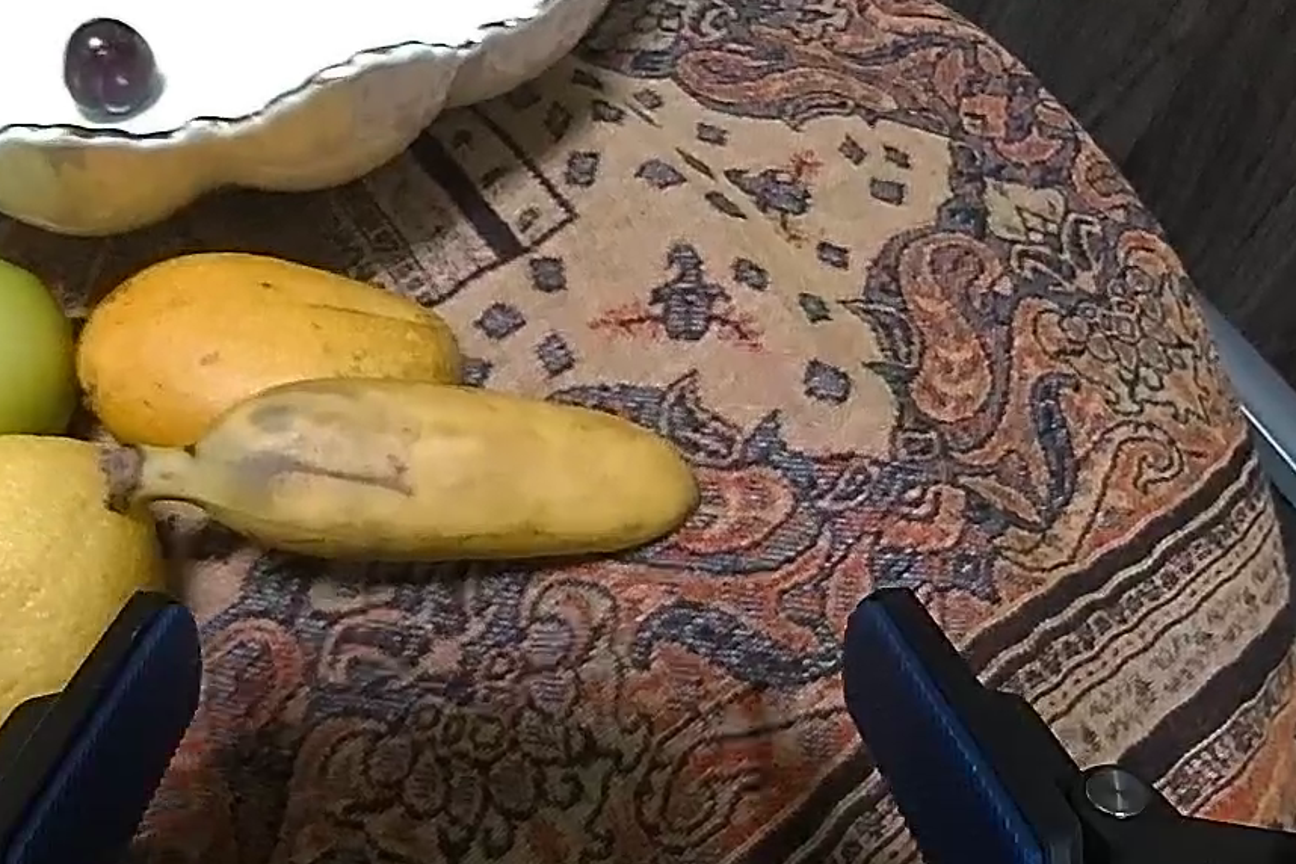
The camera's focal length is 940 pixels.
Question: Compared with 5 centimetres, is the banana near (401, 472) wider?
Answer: no

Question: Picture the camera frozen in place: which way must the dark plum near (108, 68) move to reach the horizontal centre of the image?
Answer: right

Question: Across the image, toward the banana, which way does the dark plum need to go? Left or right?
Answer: right

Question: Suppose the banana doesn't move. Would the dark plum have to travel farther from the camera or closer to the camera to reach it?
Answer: closer

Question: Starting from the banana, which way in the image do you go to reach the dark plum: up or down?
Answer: up

